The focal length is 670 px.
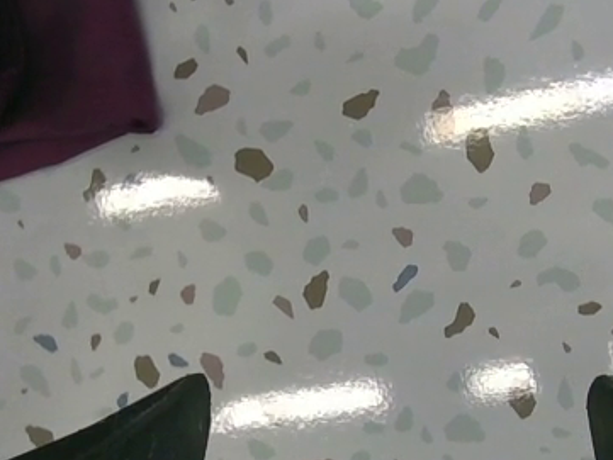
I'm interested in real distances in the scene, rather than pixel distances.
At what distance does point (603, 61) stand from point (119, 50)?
0.224m

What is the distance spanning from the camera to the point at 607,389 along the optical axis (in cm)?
12.8

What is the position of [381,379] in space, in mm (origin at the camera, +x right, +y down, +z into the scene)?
(37, 74, 327)

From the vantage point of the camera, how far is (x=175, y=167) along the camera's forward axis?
14.20 inches

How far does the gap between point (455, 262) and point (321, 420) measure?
0.108 metres

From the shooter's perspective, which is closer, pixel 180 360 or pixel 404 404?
pixel 404 404

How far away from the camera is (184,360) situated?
366 mm

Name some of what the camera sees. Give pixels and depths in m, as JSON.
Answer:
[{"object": "wrap", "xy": [51, 44], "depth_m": 0.352}]

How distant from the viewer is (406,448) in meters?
0.324

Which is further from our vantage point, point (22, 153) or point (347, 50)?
point (22, 153)

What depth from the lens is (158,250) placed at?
36.7cm

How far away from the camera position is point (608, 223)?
286 mm

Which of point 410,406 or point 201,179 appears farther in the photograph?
point 201,179

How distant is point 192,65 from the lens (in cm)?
35.4

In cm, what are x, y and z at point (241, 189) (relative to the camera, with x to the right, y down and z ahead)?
(-3.1, -2.0, 34.8)

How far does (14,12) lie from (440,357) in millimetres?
264

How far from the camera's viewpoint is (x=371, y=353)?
329 millimetres

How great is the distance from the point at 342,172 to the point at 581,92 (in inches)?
4.56
